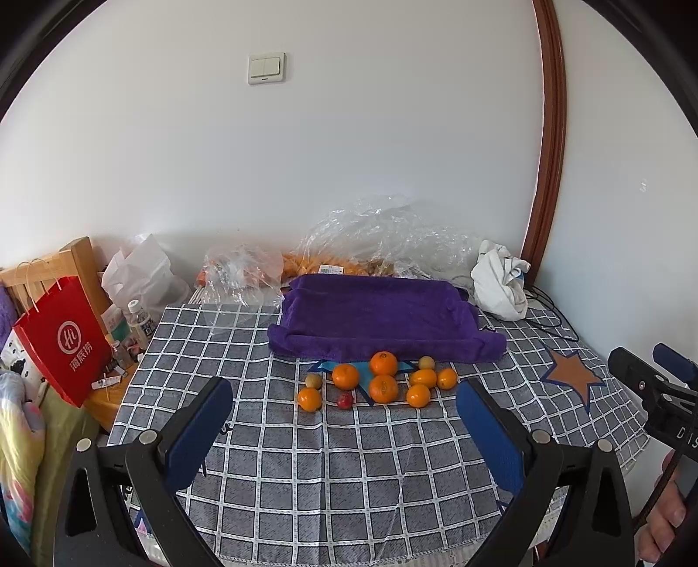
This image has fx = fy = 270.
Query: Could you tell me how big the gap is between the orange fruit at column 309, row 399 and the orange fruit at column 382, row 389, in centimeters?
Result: 6.7 cm
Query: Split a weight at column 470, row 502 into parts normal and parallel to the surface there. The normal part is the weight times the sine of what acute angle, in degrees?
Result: 90 deg
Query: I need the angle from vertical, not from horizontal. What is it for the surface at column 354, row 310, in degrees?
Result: 88 deg
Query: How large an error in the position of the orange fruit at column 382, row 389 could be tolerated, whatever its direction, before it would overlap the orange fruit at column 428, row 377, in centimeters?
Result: 3.2 cm
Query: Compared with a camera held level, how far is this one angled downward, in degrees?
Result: 31 deg
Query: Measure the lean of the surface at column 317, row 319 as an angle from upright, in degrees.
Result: 64 deg
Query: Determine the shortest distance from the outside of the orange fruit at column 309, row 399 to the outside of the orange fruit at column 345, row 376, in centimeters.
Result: 3.4 cm
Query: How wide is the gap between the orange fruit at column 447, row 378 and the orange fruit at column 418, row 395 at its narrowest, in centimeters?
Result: 3.1 cm
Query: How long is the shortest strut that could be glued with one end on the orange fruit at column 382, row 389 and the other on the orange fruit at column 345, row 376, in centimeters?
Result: 1.9 cm
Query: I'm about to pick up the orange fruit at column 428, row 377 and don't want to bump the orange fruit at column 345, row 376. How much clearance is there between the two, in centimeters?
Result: 7.7 cm
